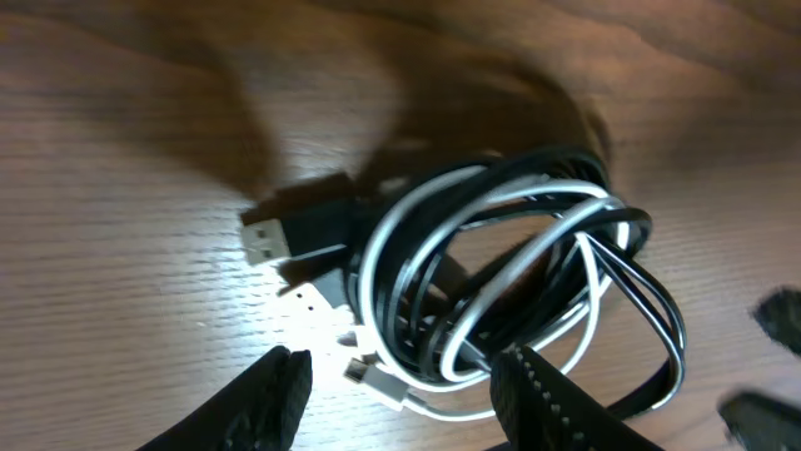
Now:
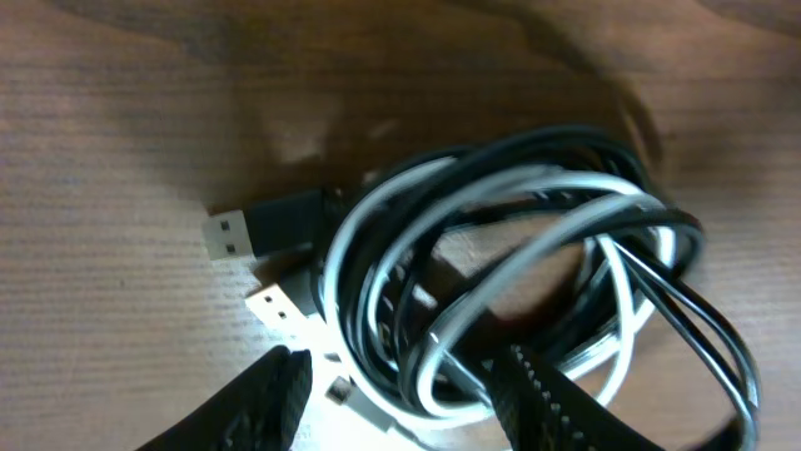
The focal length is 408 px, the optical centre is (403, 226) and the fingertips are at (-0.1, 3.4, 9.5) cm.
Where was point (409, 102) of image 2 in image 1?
[418, 122]
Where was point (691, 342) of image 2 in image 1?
[642, 310]
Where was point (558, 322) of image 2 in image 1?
[538, 298]
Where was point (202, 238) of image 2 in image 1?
[237, 245]
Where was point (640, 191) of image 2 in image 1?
[606, 193]
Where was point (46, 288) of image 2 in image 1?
[81, 299]
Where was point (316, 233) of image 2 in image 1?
[344, 237]
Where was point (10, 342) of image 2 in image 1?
[41, 352]
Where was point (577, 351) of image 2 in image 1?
[553, 321]
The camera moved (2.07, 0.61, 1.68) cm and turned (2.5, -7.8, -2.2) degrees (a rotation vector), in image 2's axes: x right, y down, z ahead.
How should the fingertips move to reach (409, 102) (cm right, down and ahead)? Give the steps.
Same point in image 1: (418, 122)
Lens distortion: small
With the camera's turn undone = (418, 122) rotated by (-2.5, 7.8, 2.2) degrees = (477, 141)
Parallax in x = 477 - 409 = 68 px
Pixels from centre = 477 - 403 = 74 px
Depth = (focal length * move right - pixels from centre * move ahead) / parallax = (408 * 2.07 - 74 * 1.68) / 68 = (844.56 - 124.32) / 68 = 720.24 / 68 = 10.6 cm
Right of the camera = (x - centre x) * depth / focal length = (409 - 403) * 10.6 / 408 = 0.2 cm
Down from the camera = (y - centre y) * depth / focal length = (102 - 226) * 10.6 / 408 = -3.2 cm
Offset = (right, down, depth) - fingertips = (0.2, -3.2, 10.6) - (-0.1, 3.4, 9.5) = (0.3, -6.6, 1.1) cm
Between the fingers? no
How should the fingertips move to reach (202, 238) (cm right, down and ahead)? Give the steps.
Same point in image 1: (237, 245)
Lens distortion: small
With the camera's turn undone = (237, 245) rotated by (-2.5, 7.8, 2.2) degrees = (297, 257)
Parallax in x = 297 - 202 = 95 px
Pixels from centre = 297 - 403 = -106 px
Depth = (focal length * move right - pixels from centre * move ahead) / parallax = (408 * 2.07 - (-106) * 1.68) / 95 = (844.56 - (-178.08)) / 95 = 1022.64 / 95 = 10.8 cm
Right of the camera = (x - centre x) * depth / focal length = (202 - 403) * 10.8 / 408 = -5.3 cm
Down from the camera = (y - centre y) * depth / focal length = (238 - 226) * 10.8 / 408 = 0.3 cm
Offset = (right, down, depth) - fingertips = (-5.3, 0.3, 10.8) - (-0.1, 3.4, 9.5) = (-5.2, -3.1, 1.3) cm
Between the fingers? no
